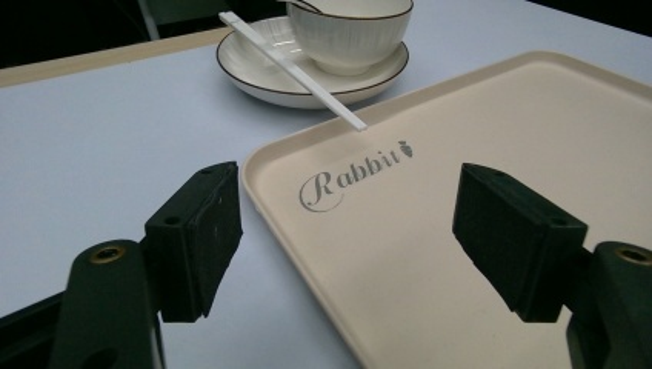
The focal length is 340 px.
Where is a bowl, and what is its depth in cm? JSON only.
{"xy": [349, 34], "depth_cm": 27.1}
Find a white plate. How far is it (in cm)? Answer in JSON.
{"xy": [254, 73], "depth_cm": 32.8}
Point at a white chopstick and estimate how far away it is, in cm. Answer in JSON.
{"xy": [229, 19], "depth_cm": 34.4}
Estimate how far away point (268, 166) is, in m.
0.238
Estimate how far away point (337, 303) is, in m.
0.168
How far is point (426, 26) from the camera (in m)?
0.446
